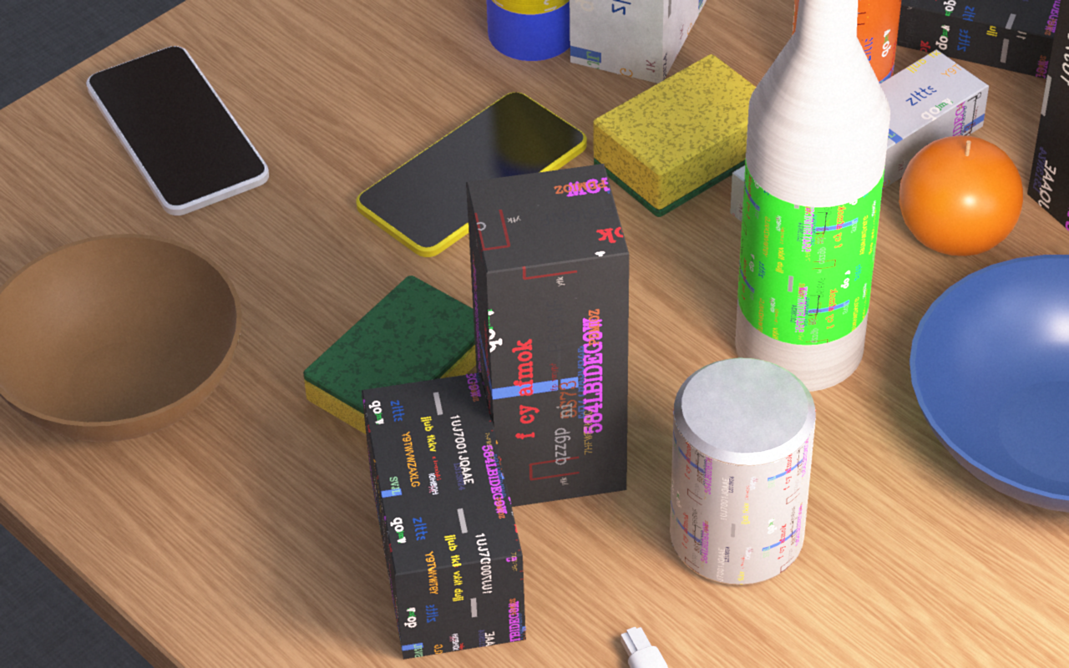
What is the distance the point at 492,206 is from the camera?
1296 mm

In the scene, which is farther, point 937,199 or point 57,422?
point 937,199

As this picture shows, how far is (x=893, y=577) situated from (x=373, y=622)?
0.284m

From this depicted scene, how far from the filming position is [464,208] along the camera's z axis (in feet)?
5.107

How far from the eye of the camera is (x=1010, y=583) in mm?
1362

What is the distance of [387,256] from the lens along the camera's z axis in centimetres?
154.1

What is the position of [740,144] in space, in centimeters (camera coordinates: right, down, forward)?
(12.9, -11.9, 156.8)

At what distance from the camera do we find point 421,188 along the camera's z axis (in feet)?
5.150

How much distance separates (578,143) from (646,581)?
0.345 meters

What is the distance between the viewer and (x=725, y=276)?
59.98 inches

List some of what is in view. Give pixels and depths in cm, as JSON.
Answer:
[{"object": "sponge", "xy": [393, 349], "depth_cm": 145.5}, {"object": "box", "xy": [444, 516], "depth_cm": 130.5}]

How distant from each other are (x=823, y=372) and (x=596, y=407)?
0.541ft

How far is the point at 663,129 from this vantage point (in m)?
1.556

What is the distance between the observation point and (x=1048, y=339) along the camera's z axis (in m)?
1.465

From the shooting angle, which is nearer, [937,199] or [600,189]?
[600,189]

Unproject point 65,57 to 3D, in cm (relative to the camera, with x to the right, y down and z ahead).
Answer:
(-55.2, -32.6, 295.0)

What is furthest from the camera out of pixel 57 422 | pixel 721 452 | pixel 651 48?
pixel 651 48

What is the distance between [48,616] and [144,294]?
0.972m
